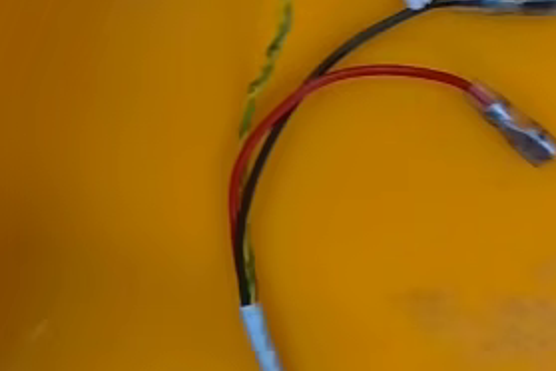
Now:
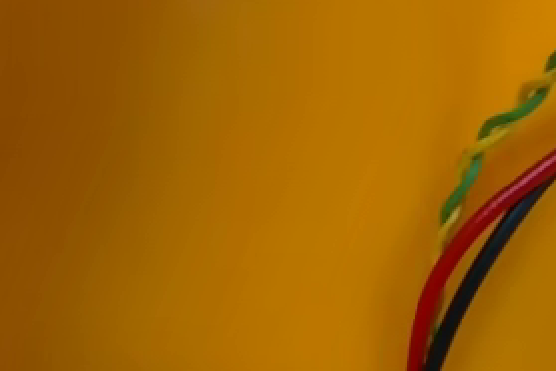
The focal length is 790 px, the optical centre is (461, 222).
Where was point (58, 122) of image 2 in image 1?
[30, 96]
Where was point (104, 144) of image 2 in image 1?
[55, 106]
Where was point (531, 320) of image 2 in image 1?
[295, 189]
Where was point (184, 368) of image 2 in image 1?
[112, 227]
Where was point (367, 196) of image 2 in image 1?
[198, 126]
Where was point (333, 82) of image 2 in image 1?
[172, 67]
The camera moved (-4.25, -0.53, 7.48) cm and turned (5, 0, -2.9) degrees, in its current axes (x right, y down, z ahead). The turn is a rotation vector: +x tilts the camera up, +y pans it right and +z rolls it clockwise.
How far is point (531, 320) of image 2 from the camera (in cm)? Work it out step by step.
Same point in image 1: (295, 189)
Lens distortion: small
With the camera's turn undone = (295, 189) rotated by (-5, 0, 2.9) degrees = (295, 250)
Disparity in x = 295 - 531 = -236 px
Pixels from centre = 295 - 461 = -166 px
Depth = (focal length × move right - pixels from centre × move ahead) / disparity = (790 × (-4.25) - (-166) × 7.48) / (-236) = (-3357.5 - (-1241.68)) / (-236) = -2115.82 / (-236) = 9.0 cm
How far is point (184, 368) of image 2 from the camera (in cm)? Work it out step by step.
Same point in image 1: (112, 227)
Lens distortion: small
With the camera's turn undone = (112, 227) rotated by (-5, 0, 2.9) degrees = (109, 278)
Disparity in y = 278 - 368 = -90 px
Pixels from centre = 278 - 222 = 56 px
Depth = (focal length × move down - pixels from centre × move ahead) / disparity = (790 × (-0.53) - 56 × 7.48) / (-90) = (-418.7 - 418.88) / (-90) = -837.58 / (-90) = 9.3 cm
